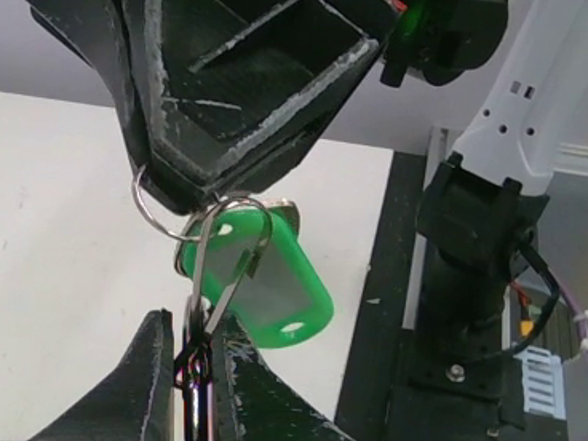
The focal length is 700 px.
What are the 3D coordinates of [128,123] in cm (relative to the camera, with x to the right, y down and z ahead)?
(-3.5, -2.0, 14.4)

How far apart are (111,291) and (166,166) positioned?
0.511 m

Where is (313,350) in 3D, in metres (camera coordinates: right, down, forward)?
(0.015, 0.108, 0.579)

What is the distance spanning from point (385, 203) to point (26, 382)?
0.404m

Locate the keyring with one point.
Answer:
(219, 240)

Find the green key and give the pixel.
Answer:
[262, 283]

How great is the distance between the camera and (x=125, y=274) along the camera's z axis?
635 mm

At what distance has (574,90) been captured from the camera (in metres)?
0.479

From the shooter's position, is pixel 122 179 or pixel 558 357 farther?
pixel 122 179

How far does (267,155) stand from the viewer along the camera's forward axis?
6.61 inches

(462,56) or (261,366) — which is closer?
(261,366)

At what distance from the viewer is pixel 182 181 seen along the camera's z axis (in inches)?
5.18

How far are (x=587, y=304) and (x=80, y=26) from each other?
569 millimetres

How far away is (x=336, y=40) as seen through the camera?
0.615 ft

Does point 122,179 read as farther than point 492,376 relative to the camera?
Yes

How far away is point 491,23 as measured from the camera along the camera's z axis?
31.1cm

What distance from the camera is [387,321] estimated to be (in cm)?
61.3

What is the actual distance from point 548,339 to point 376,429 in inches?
6.94

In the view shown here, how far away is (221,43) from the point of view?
176 mm
